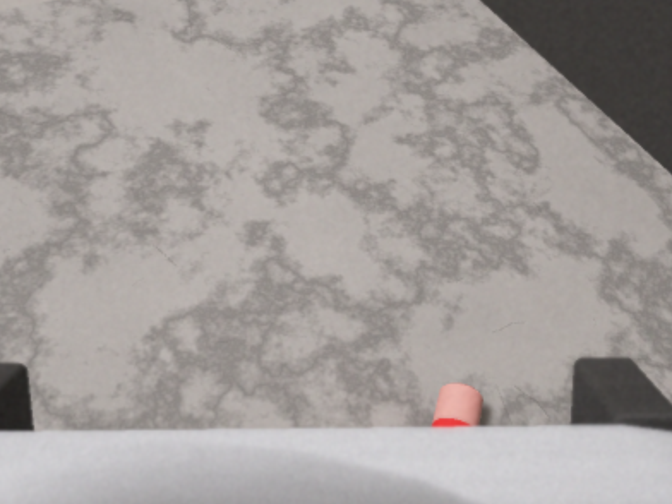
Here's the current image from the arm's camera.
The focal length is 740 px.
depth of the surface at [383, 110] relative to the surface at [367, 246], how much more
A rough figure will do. 2 inches.
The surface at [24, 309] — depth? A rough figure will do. 11 inches.
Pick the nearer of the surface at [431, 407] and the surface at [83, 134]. The surface at [431, 407].
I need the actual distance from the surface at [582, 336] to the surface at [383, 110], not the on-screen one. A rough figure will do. 6 inches.
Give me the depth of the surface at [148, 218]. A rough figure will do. 12 inches.
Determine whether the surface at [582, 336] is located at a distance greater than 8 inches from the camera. Yep.
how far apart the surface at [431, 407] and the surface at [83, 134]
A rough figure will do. 7 inches.
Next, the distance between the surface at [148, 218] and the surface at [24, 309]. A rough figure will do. 2 inches.
